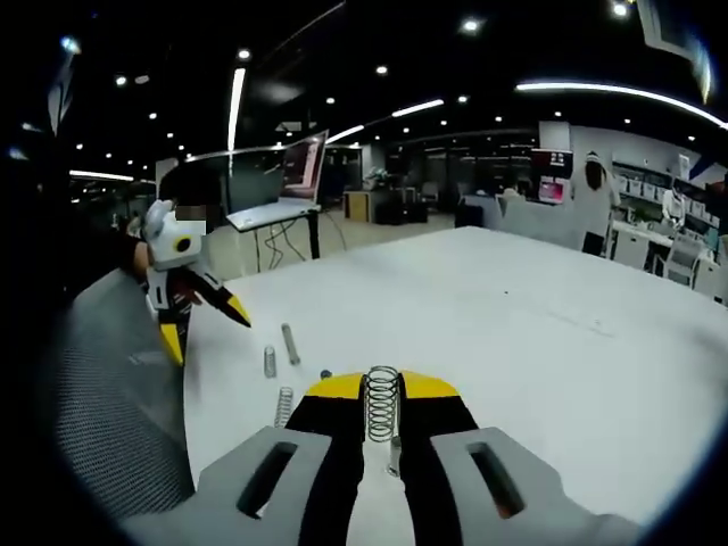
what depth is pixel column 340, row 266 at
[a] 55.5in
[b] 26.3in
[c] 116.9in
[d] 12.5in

b

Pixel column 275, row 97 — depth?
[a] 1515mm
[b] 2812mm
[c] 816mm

b

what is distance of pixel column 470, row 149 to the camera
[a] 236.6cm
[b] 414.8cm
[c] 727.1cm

b

